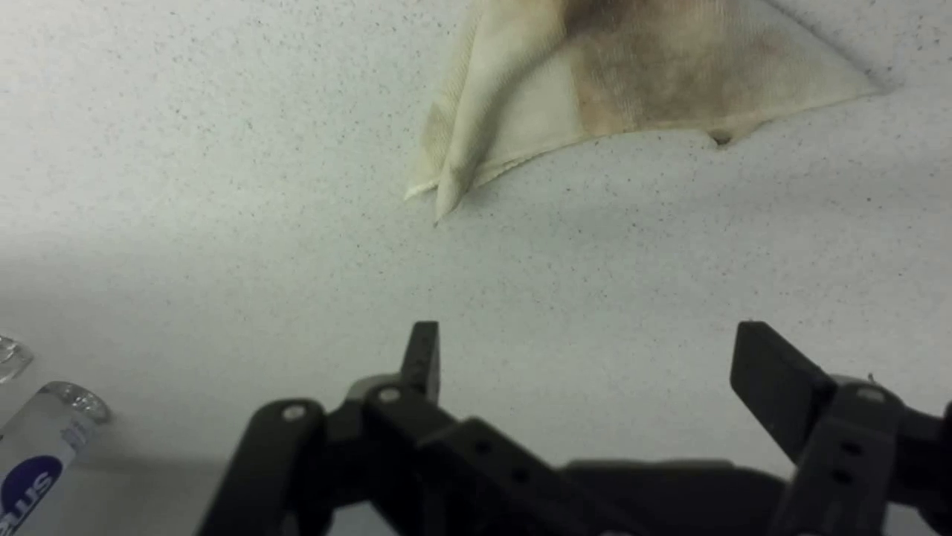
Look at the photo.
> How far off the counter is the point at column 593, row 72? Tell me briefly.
Measured up from the counter, the point at column 593, row 72 is at 20 millimetres.
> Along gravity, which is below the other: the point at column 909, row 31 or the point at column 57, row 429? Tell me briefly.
The one that's lower is the point at column 909, row 31.
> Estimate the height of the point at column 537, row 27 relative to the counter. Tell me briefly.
Relative to the counter, the height of the point at column 537, row 27 is 29 millimetres.
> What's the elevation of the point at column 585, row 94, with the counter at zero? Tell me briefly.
Measured up from the counter, the point at column 585, row 94 is at 20 millimetres.
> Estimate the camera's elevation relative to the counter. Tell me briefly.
The lens's height over the counter is 315 millimetres.
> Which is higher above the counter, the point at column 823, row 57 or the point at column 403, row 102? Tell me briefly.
The one that's higher is the point at column 823, row 57.
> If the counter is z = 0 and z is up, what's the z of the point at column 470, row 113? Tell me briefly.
The point at column 470, row 113 is 37 millimetres above the counter.
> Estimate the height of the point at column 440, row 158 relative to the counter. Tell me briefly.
The point at column 440, row 158 is 28 millimetres above the counter.
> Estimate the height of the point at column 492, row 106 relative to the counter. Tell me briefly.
Measured up from the counter, the point at column 492, row 106 is at 34 millimetres.
